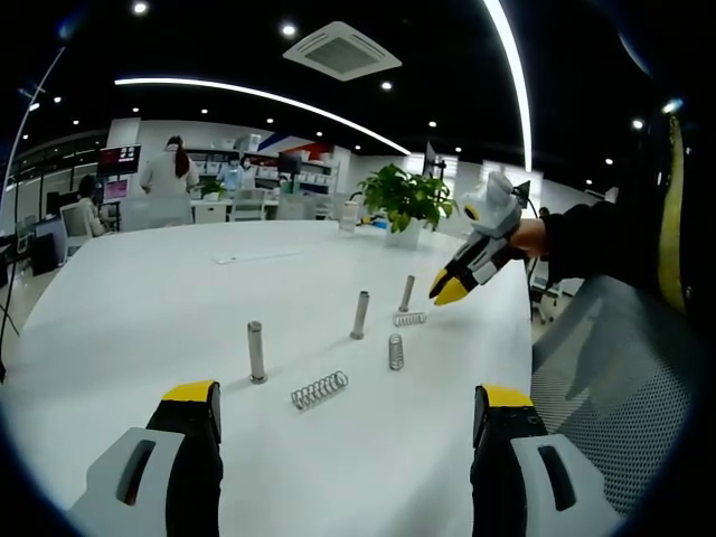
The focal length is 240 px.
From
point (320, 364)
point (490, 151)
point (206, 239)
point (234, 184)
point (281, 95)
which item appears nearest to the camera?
point (320, 364)

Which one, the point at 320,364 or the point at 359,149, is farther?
the point at 359,149

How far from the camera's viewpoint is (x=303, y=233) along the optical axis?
3.073 feet

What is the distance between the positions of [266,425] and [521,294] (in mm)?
708

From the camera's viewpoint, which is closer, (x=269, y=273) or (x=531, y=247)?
(x=531, y=247)

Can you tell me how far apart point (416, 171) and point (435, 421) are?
21.087 feet

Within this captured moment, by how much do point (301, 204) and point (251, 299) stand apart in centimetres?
333.4

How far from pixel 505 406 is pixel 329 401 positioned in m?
0.144

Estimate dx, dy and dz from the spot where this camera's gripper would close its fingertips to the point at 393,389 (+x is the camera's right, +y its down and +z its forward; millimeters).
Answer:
(34, 47, 87)

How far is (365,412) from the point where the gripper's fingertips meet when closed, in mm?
78

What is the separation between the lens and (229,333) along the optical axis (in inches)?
9.51

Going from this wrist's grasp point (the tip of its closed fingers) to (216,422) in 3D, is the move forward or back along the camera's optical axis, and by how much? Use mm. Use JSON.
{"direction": "back", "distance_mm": 42}

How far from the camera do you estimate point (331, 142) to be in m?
6.119

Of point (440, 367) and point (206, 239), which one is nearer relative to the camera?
point (440, 367)

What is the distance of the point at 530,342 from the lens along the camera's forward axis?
1.004 ft

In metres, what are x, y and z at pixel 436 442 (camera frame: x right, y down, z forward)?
(0.066, 0.129, 0.144)

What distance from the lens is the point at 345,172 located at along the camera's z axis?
21.216ft

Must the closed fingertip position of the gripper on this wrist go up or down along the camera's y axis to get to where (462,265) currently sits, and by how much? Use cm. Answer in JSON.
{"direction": "up", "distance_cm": 7.6}

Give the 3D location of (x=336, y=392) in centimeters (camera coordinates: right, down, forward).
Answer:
(-1.5, 10.1, 19.2)

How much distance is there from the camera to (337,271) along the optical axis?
52.0 centimetres

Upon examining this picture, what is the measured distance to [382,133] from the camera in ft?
16.620

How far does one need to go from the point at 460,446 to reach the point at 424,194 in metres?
0.830

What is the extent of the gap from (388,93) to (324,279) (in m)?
4.238

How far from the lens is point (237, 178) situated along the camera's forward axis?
3731 millimetres

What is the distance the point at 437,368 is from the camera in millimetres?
239

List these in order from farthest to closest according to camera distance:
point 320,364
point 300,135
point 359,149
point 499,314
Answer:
point 359,149 > point 300,135 > point 499,314 > point 320,364

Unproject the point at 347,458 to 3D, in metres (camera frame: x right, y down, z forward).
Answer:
(-0.004, 0.124, 0.129)
